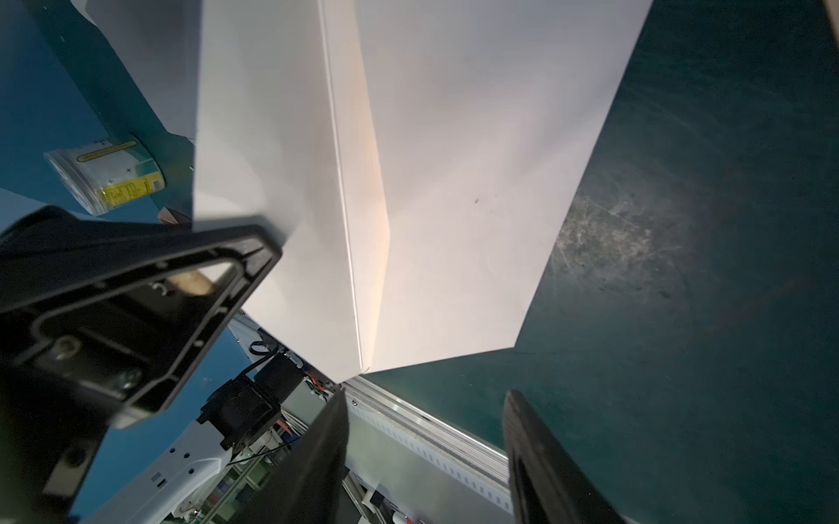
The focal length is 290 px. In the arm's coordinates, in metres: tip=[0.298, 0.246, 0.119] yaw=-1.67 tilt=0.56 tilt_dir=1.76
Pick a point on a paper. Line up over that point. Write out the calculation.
Paper: at (454, 181)
Going straight down, the gripper lands at: (517, 244)
Gap right in the picture ≈ -0.038 m
Gap up in the picture ≈ 0.030 m
Picture right, in the arm's axes = (cos(yaw), sin(yaw)) = (cos(-1.67), sin(-1.67)) = (-0.099, -0.995)
Picture up, in the arm's axes = (-sin(yaw), cos(yaw)) = (0.995, -0.099)
Move = gap right · picture right + gap up · picture up = -0.038 · (-0.099, -0.995) + 0.030 · (0.995, -0.099) = (0.034, 0.035) m
New position = tip + move = (0.298, 0.246) + (0.034, 0.035) = (0.332, 0.281) m
Distance to move = √(0.034² + 0.035²) = 0.049 m
Already lined up (within 0.02 m)? 0.049 ≥ 0.02, so no
